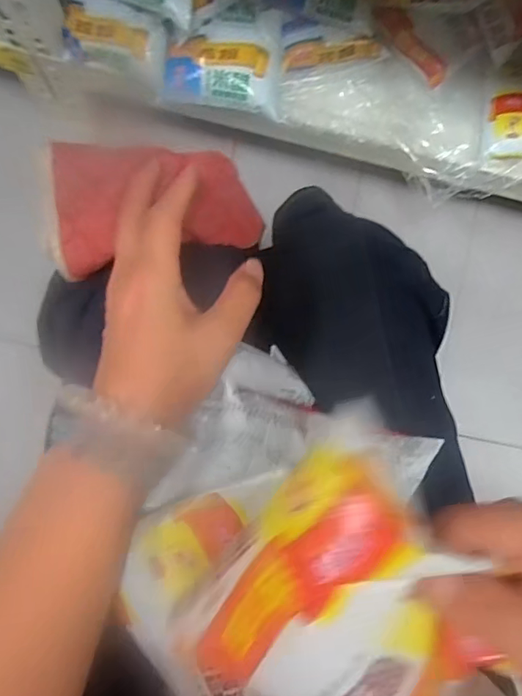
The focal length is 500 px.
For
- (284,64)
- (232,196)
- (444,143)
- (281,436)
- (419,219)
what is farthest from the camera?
(419,219)

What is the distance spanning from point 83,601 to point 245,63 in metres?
0.518

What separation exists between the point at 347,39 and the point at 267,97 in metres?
0.106

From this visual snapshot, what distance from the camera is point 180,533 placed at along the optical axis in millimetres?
264

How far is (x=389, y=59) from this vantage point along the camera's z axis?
590 mm

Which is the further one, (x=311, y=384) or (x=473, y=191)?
(x=473, y=191)

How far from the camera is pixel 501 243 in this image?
840 millimetres

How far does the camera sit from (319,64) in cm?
57.2

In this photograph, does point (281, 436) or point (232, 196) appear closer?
point (281, 436)

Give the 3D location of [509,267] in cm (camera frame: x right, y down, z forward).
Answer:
(41.9, -13.6, 84.9)

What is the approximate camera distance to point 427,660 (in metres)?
0.178

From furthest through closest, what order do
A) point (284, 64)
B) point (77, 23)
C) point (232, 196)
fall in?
1. point (284, 64)
2. point (77, 23)
3. point (232, 196)

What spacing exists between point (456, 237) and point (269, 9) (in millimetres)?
474

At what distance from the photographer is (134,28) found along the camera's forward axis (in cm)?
51.1

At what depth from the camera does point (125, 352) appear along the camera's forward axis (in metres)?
0.246

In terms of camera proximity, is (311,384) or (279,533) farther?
(311,384)

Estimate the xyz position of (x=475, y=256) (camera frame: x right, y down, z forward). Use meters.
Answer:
(0.361, -0.155, 0.849)

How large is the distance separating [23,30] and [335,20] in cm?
31.9

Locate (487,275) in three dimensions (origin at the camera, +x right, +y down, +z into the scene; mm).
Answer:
(385, -124, 857)

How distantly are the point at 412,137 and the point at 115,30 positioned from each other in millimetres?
350

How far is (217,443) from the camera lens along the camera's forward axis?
0.269 metres

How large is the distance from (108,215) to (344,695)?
0.252 m

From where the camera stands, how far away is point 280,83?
0.559 metres
